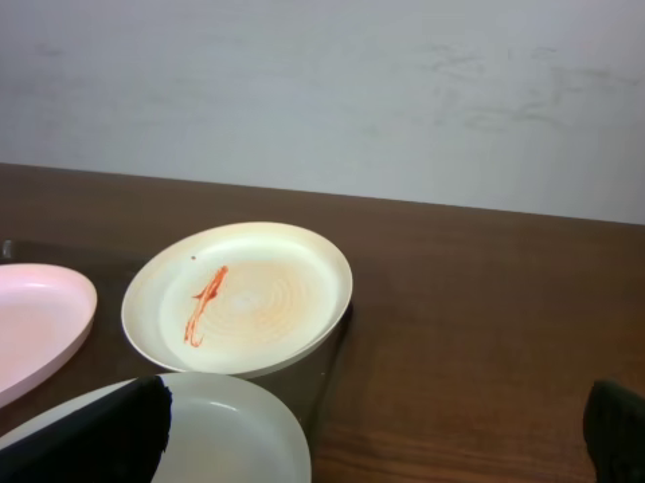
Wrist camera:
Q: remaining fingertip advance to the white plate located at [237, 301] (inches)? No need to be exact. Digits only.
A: 10
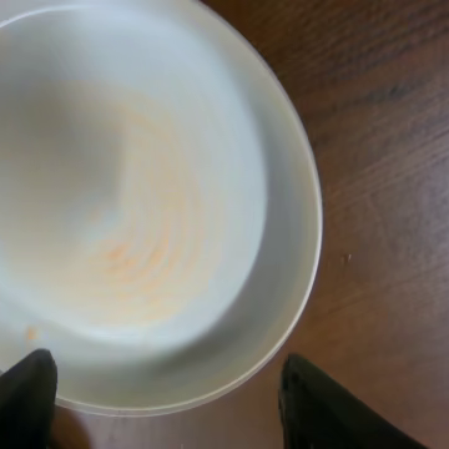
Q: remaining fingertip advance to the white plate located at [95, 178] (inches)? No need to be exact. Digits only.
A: 4
